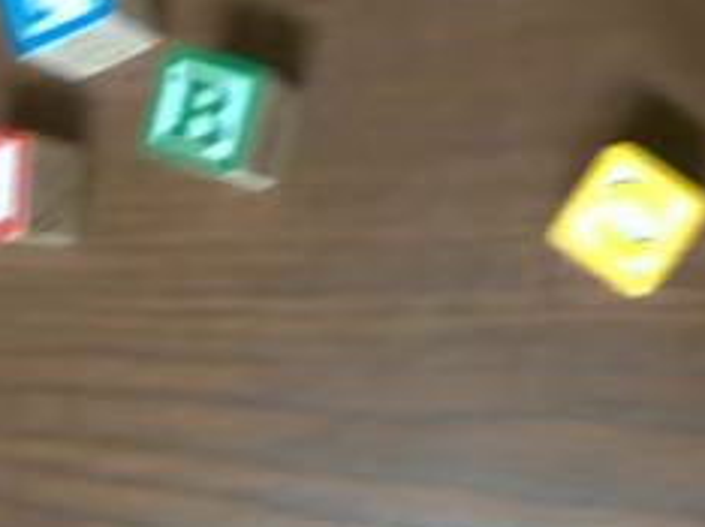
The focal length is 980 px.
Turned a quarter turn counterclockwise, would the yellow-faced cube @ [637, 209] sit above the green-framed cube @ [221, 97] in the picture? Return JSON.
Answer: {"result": "yes"}
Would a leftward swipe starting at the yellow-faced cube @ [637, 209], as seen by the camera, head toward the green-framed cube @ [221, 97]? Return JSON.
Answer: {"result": "yes"}
